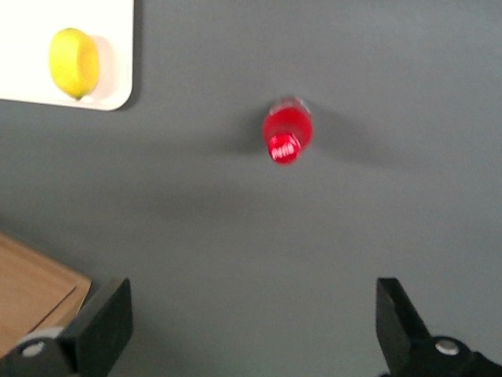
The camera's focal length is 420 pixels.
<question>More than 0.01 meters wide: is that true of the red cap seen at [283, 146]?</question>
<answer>yes</answer>
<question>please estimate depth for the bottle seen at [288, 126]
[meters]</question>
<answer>roughly 0.378 meters</answer>
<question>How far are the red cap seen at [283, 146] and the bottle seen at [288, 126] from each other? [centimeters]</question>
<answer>roughly 3.1 centimeters</answer>
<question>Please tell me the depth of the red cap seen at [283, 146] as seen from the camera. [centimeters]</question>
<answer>roughly 35.3 centimeters</answer>
